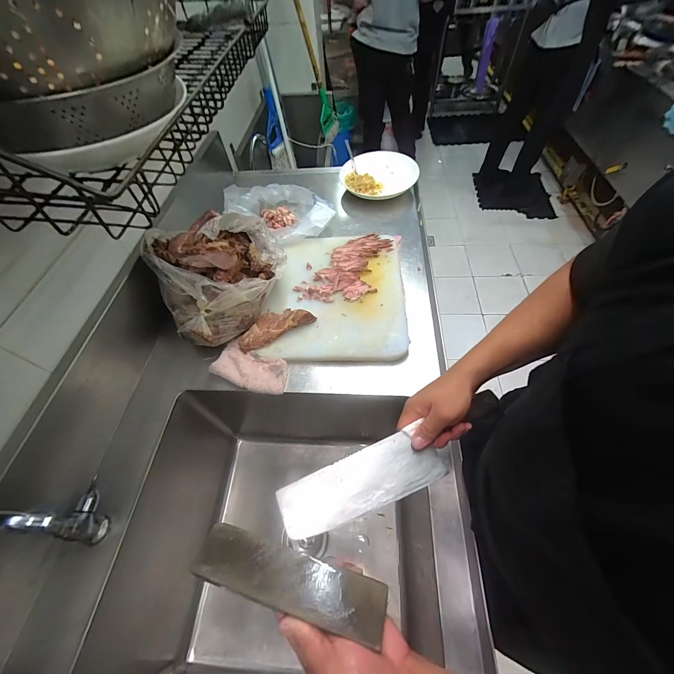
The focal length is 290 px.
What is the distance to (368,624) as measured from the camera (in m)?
0.272

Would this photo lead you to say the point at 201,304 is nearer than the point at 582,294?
No

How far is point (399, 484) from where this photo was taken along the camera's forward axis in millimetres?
360

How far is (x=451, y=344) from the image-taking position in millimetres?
1780

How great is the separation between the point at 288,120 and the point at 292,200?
2.651 feet

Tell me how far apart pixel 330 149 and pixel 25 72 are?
1525 millimetres

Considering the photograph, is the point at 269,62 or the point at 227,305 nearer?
the point at 227,305

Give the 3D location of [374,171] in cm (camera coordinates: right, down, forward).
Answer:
(12.6, -56.1, 99.2)

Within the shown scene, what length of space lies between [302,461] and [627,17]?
2.867 meters

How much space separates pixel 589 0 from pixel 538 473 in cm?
228.4

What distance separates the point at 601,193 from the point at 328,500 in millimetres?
2324

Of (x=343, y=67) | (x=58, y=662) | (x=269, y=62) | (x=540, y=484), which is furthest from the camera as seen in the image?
(x=343, y=67)

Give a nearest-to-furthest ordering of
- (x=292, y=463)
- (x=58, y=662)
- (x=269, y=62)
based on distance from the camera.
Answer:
(x=58, y=662), (x=292, y=463), (x=269, y=62)

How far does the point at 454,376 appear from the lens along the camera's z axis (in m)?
0.407

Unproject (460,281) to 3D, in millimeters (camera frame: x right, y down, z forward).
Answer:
(767, -346, 1819)

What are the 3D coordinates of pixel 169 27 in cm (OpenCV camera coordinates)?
(-17.4, -32.2, 30.5)

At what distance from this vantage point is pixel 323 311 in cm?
70.2

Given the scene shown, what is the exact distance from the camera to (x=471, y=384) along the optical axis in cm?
38.8

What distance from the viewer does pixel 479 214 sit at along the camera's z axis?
85.06 inches

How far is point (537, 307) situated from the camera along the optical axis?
0.384 meters

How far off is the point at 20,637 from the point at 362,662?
0.545 meters

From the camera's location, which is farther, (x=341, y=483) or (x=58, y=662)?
(x=58, y=662)

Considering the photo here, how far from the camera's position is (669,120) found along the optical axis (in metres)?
1.273
